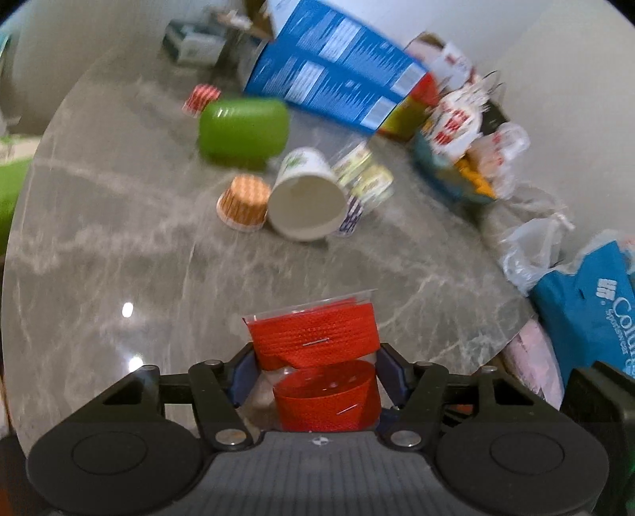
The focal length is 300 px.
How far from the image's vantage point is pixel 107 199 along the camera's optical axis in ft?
0.617

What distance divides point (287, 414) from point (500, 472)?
10.2 cm

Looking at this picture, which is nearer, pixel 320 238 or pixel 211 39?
pixel 320 238

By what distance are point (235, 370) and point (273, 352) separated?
2.4 cm

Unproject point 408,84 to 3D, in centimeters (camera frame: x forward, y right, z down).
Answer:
(47.1, 18.0, -38.7)

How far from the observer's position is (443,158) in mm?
495

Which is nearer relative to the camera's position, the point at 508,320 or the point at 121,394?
the point at 121,394

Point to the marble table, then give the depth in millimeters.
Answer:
[118, 258], 172 millimeters

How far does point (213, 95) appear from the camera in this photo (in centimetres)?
30.1

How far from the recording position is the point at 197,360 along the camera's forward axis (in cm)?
16.7

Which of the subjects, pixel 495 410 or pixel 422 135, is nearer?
pixel 495 410

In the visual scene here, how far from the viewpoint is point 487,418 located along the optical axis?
0.060m

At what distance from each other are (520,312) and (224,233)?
21.58 inches

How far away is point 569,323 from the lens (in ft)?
1.453

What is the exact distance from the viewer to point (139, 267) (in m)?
0.177

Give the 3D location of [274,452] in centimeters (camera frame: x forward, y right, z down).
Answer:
(5.5, -0.9, 3.6)

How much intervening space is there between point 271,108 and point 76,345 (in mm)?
266

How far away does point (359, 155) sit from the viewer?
0.984 feet
